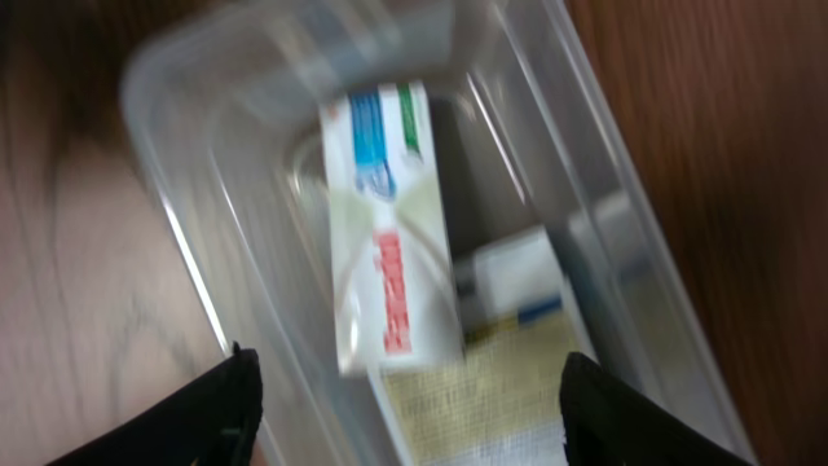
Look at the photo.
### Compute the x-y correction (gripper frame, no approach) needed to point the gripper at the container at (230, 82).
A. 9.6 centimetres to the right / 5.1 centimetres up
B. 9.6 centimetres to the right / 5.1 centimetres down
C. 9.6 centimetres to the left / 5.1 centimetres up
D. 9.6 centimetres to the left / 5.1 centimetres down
C.

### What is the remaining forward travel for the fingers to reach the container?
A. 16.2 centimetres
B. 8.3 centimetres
A.

